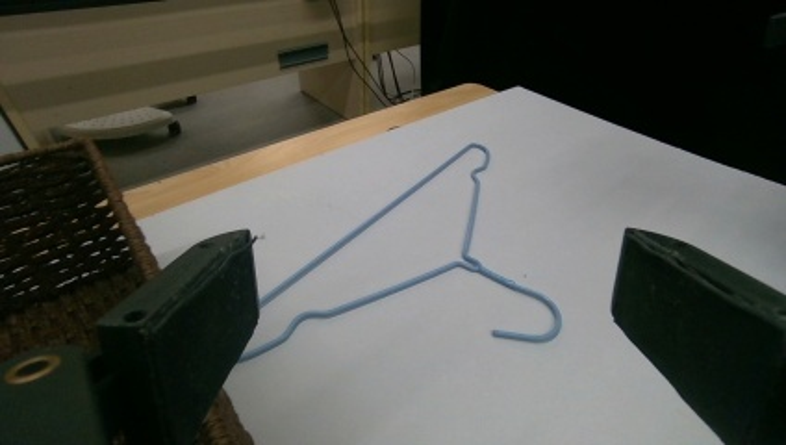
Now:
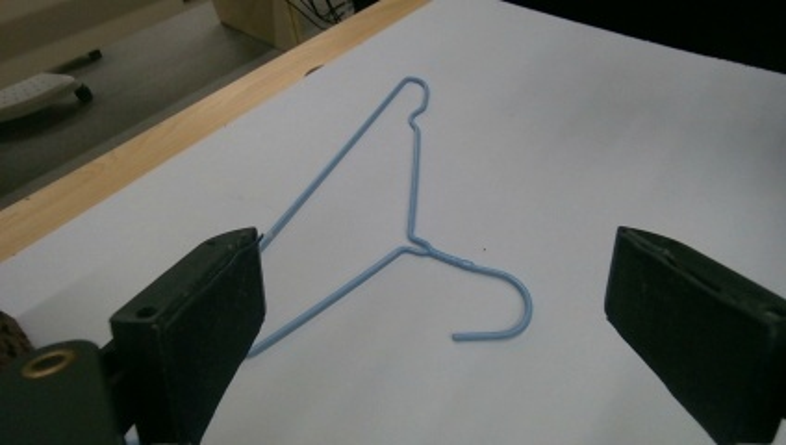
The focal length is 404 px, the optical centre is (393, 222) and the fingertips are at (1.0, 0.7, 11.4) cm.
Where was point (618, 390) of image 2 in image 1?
[632, 395]
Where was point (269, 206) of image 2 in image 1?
[352, 216]
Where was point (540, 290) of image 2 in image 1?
[571, 311]
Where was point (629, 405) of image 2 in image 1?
[642, 407]
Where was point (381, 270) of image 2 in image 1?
[437, 276]
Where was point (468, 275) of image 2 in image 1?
[509, 291]
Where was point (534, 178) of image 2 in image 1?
[573, 231]
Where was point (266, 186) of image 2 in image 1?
[349, 202]
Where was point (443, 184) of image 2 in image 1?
[496, 224]
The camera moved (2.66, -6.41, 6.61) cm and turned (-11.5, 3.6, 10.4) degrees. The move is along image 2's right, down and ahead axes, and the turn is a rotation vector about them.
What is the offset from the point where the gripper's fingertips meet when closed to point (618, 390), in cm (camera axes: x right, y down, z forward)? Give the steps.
In image 1: (632, 395)
Lens distortion: small
Without the rotation = (632, 395) rotated by (11.5, -3.6, -10.4) degrees = (606, 263)
Shift in y = 263 − 390 = -127 px
Pixels from centre = 263 − 222 = 41 px
Depth = (focal length × move down − pixels from centre × move ahead) ÷ shift = (404 × (-6.41) − 41 × 6.61) ÷ (-127) = (-2589.64 − 271.01) ÷ (-127) = -2860.65 ÷ (-127) = 22.5 cm
Right of the camera ≈ 12.7 cm
Down from the camera ≈ 9.4 cm
From the fingertips = (right, down, depth) − fingertips = (12.7, 9.4, 22.5) − (1.0, 0.7, 11.4) = (11.7, 8.7, 11.1) cm
Between the fingers? no
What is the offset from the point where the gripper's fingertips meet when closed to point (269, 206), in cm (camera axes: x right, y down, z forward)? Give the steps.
In image 1: (352, 216)
Lens distortion: small
Without the rotation = (352, 216) rotated by (11.5, -3.6, -10.4) degrees = (317, 144)
Shift in y = 144 − 206 = -62 px
Pixels from centre = 144 − 222 = -78 px
Depth = (focal length × move down − pixels from centre × move ahead) ÷ shift = (404 × (-6.41) − (-78) × 6.61) ÷ (-62) = (-2589.64 − (-515.58)) ÷ (-62) = -2074.06 ÷ (-62) = 33.5 cm
Right of the camera = (x − centre x) × depth ÷ focal length = (269 − 393) × 33.5 ÷ 404 = -10.3 cm
Down from the camera = (y − centre y) × depth ÷ focal length = (206 − 222) × 33.5 ÷ 404 = -1.3 cm
From the fingertips = (right, down, depth) − fingertips = (-10.3, -1.3, 33.5) − (1.0, 0.7, 11.4) = (-11.3, -2.0, 22.1) cm
Between the fingers? no
